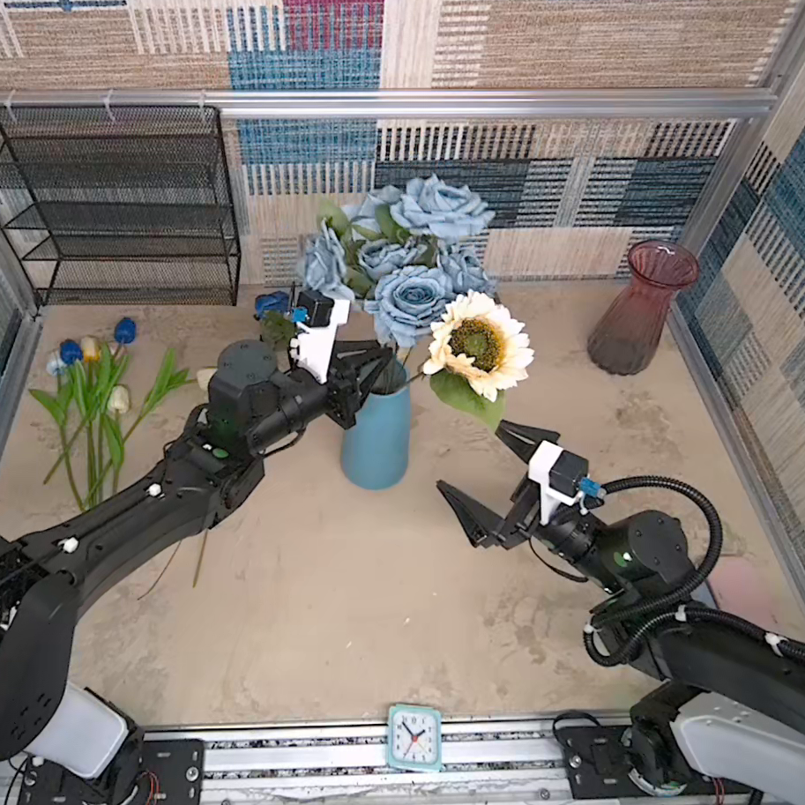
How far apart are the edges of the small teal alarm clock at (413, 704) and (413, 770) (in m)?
0.065
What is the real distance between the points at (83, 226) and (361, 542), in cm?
71.4
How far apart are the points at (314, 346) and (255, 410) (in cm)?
9.4
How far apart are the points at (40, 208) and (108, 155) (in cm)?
15.1
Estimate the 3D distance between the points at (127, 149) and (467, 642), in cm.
86.6
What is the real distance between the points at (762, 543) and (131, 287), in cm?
108.9
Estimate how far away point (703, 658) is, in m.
0.580
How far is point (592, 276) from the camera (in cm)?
129.2
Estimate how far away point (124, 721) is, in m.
0.645
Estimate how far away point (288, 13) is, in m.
0.886
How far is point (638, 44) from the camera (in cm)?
94.2
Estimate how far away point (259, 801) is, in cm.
73.4
